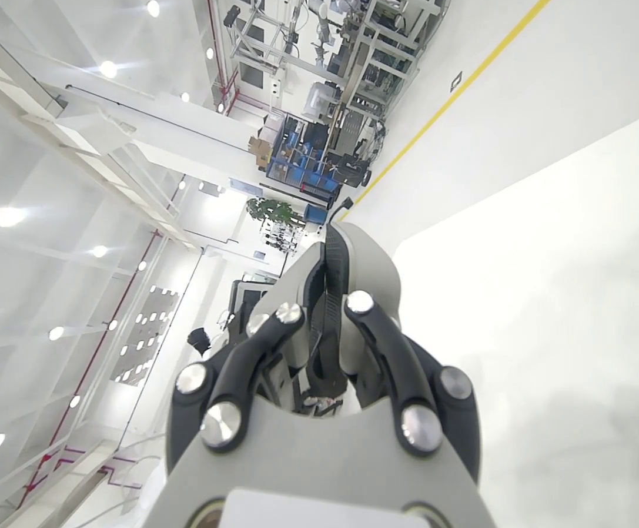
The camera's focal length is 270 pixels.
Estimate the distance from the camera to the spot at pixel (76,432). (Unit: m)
Its depth is about 5.98m.

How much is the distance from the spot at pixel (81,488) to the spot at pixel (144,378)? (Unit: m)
The distance is about 1.97m.

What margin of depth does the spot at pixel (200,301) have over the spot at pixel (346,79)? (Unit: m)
Just about 3.03m.

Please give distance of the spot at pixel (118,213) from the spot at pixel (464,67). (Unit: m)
About 6.16m apart.

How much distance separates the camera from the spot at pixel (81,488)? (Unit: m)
Roughly 5.51m from the viewpoint.

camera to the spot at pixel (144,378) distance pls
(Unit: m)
The spot at pixel (144,378) sits about 6.31m away.

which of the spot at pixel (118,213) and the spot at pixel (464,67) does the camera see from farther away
The spot at pixel (118,213), by depth.

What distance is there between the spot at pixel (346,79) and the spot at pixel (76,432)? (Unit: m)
Roughly 8.68m in a straight line.

